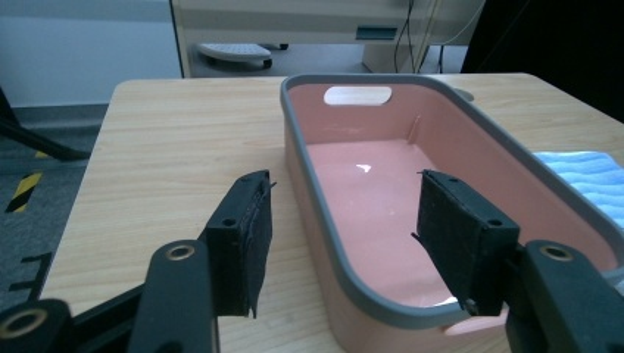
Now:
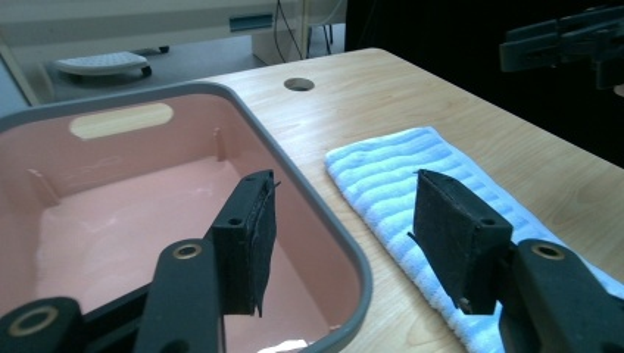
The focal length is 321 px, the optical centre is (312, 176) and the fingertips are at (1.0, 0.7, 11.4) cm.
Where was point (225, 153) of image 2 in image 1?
[416, 138]
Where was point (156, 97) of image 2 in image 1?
[385, 82]
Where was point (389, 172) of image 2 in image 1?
[570, 184]
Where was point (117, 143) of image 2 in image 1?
[346, 112]
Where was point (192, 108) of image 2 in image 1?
[407, 95]
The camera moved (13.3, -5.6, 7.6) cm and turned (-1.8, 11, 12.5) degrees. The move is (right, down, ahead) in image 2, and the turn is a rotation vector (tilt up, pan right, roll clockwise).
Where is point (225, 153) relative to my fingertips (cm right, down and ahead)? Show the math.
In image 1: (416, 138)
Lens distortion: small
With the camera's turn undone = (416, 138) rotated by (1.8, -11, -12.5) degrees = (341, 115)
Shift in x = 341 − 225 = 116 px
Pixels from centre = 341 − 312 = 29 px
Depth = (focal length × move right − pixels from centre × move ahead) / shift = (321 × 13.3 − 29 × 7.6) / 116 = (4269.3 − 220.4) / 116 = 4048.9 / 116 = 34.9 cm
Right of the camera = (x − centre x) × depth / focal length = (225 − 312) × 34.9 / 321 = -9.5 cm
Down from the camera = (y − centre y) × depth / focal length = (153 − 176) × 34.9 / 321 = -2.5 cm
From the fingertips = (right, down, depth) − fingertips = (-9.5, -2.5, 34.9) − (1.0, 0.7, 11.4) = (-10.5, -3.2, 23.5) cm
Would closing now pinch that exact spot? no
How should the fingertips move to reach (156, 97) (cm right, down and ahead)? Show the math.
In image 1: (385, 82)
Lens distortion: small
With the camera's turn undone = (385, 82) rotated by (1.8, -11, -12.5) degrees = (300, 66)
Shift in x = 300 − 156 = 144 px
Pixels from centre = 300 − 312 = -12 px
Depth = (focal length × move right − pixels from centre × move ahead) / shift = (321 × 13.3 − (-12) × 7.6) / 144 = (4269.3 − (-91.2)) / 144 = 4360.5 / 144 = 30.3 cm
Right of the camera = (x − centre x) × depth / focal length = (156 − 312) × 30.3 / 321 = -14.7 cm
Down from the camera = (y − centre y) × depth / focal length = (97 − 176) × 30.3 / 321 = -7.5 cm
From the fingertips = (right, down, depth) − fingertips = (-14.7, -7.5, 30.3) − (1.0, 0.7, 11.4) = (-15.7, -8.2, 18.9) cm
Would closing now pinch that exact spot? no
